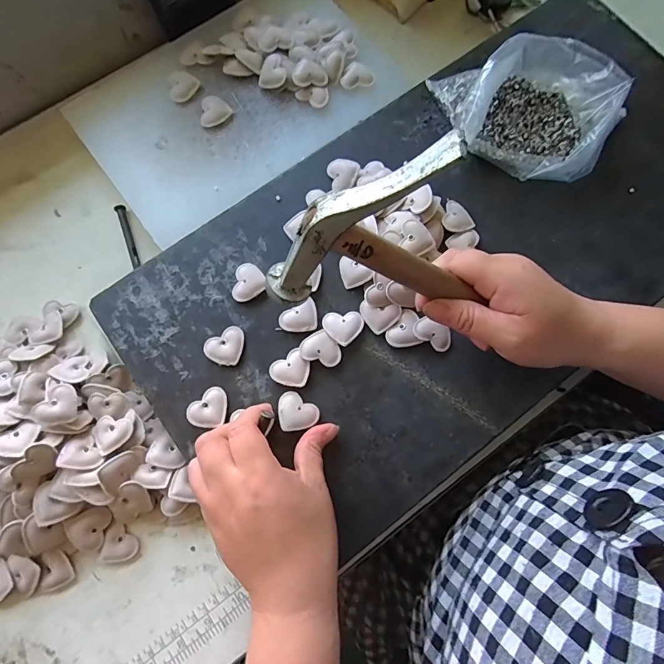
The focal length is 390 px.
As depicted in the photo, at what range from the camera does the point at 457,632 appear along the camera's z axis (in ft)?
0.696

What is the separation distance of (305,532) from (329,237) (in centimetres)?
17.9

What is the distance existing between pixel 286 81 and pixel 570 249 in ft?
1.011

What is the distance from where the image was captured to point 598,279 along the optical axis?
34.3 cm

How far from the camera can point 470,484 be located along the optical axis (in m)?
0.351

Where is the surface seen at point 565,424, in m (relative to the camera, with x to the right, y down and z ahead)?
(0.218, 0.086, 0.366)

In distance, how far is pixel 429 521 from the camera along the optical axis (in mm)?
360

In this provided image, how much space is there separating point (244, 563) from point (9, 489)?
195mm

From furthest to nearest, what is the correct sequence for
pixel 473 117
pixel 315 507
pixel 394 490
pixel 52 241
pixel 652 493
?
pixel 52 241, pixel 473 117, pixel 394 490, pixel 315 507, pixel 652 493

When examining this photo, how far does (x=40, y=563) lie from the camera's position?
0.312m

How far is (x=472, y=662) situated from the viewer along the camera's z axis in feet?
0.631

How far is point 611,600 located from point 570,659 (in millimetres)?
30

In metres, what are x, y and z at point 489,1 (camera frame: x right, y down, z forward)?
(0.169, -0.354, 0.420)

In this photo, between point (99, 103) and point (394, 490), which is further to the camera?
point (99, 103)

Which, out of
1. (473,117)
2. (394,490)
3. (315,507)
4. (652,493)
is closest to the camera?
(652,493)

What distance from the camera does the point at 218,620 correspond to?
12.30 inches

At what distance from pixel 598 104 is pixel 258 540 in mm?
442

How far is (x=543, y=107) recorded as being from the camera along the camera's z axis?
367 mm

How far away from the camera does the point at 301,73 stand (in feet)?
1.235

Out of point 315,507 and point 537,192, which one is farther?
point 537,192

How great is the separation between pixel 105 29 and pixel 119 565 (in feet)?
1.656

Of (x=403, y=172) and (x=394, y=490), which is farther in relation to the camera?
(x=394, y=490)

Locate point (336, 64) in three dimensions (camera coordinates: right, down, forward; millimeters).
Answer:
(4, -261, 383)
